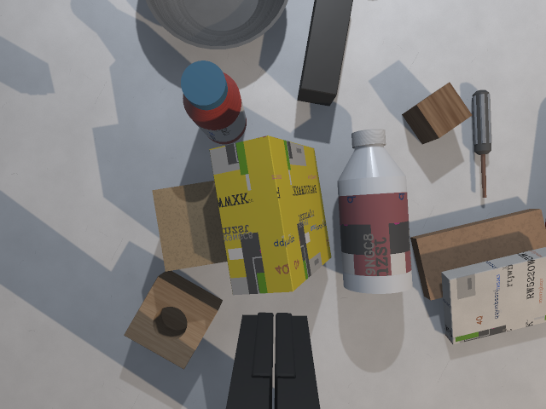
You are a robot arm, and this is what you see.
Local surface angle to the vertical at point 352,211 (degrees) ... 40
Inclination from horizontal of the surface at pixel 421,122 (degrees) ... 90
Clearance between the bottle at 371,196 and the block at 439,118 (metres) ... 0.036
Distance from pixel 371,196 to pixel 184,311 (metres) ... 0.194
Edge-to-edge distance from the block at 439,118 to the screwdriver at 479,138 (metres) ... 0.018
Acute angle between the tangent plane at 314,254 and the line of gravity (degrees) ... 23
